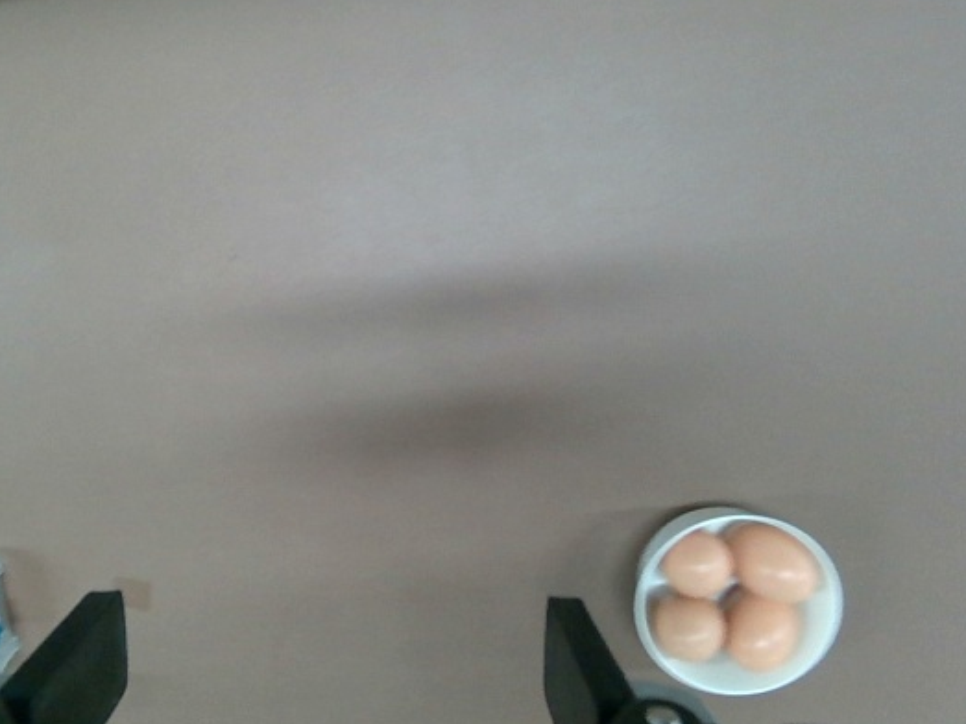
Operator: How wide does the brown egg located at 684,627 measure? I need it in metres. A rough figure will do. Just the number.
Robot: 0.04
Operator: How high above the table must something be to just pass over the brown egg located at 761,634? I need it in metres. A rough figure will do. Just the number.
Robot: 0.05
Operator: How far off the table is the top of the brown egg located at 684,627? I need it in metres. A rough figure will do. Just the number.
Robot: 0.05
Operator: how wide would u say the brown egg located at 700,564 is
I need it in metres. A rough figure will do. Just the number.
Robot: 0.04
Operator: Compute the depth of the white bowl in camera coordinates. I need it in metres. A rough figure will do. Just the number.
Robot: 0.44
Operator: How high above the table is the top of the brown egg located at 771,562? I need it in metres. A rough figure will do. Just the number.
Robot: 0.05
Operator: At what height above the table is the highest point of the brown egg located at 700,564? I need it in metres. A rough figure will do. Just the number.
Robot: 0.05
